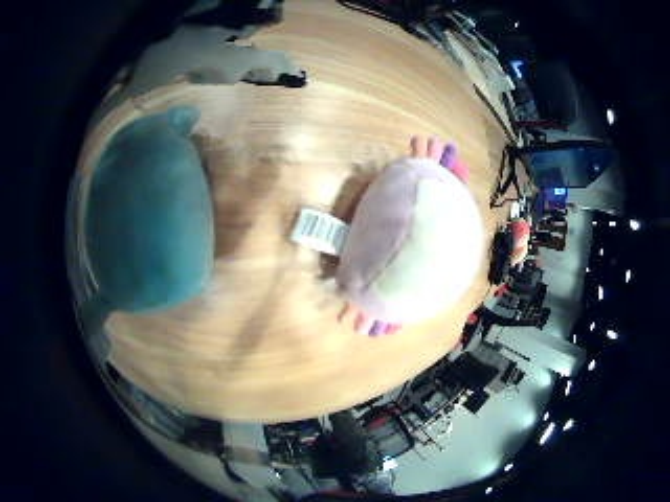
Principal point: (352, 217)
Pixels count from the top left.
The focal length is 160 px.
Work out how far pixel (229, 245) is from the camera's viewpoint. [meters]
around 0.104 meters
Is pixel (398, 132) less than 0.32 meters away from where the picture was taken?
yep
